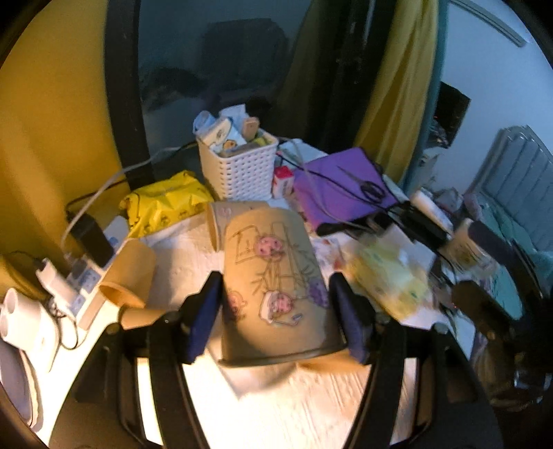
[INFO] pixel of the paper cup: (277,287)
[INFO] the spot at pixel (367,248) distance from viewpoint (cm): 27.0
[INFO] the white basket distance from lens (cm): 29.4
